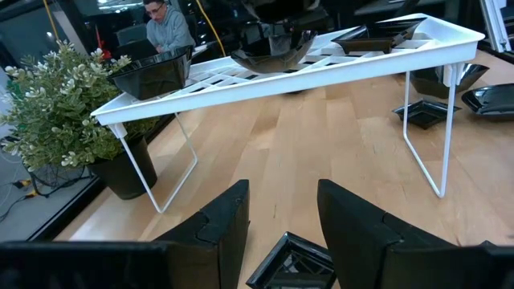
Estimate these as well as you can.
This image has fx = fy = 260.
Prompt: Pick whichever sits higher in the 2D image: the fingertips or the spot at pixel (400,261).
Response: the fingertips

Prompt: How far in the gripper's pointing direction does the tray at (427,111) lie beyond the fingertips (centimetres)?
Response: 26.3

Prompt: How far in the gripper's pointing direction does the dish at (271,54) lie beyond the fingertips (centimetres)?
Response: 14.9

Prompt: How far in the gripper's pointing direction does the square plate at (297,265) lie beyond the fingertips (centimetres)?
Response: 8.2

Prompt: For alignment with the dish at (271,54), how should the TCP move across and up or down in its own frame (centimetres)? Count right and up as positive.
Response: [0.1, 5.4]

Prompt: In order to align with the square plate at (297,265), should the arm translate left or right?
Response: right

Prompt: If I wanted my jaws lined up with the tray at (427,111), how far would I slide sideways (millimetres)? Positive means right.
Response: 227

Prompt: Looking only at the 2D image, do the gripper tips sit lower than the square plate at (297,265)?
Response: no

